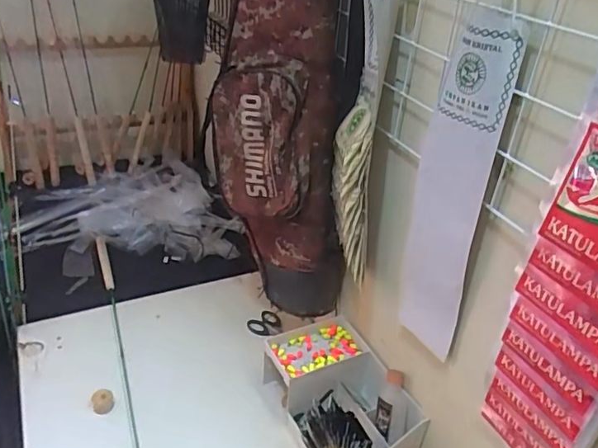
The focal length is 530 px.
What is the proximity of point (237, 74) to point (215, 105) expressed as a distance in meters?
0.061

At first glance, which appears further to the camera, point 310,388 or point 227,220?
point 227,220

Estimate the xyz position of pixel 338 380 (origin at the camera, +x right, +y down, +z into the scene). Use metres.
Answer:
(0.059, 0.234, 0.786)

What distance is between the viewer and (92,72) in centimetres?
127.8

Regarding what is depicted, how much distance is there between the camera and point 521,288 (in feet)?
1.558

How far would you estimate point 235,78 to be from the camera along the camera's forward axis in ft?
2.350

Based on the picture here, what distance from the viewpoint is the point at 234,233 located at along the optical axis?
1.167 meters

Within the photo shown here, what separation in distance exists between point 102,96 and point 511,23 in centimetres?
109.4

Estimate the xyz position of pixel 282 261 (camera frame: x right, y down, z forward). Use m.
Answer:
(-0.026, 0.059, 0.822)

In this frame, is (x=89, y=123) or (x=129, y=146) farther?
(x=129, y=146)

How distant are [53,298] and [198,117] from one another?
2.042ft

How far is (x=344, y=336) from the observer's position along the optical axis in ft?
2.769

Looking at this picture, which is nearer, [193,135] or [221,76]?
[221,76]

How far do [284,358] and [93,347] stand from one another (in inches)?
13.61

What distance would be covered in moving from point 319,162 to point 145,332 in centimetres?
46.3

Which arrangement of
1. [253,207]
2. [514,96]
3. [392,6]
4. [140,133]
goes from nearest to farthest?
[514,96] < [392,6] < [253,207] < [140,133]

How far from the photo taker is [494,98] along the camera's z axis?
48.6cm

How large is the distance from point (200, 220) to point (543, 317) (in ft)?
2.793

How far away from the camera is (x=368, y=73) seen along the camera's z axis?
68.5 cm

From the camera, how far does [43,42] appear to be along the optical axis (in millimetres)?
1204

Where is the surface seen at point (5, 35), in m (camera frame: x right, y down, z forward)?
(-0.644, -0.415, 1.183)

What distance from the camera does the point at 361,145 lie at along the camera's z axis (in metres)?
0.634

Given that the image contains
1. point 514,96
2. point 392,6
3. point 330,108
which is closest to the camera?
point 514,96
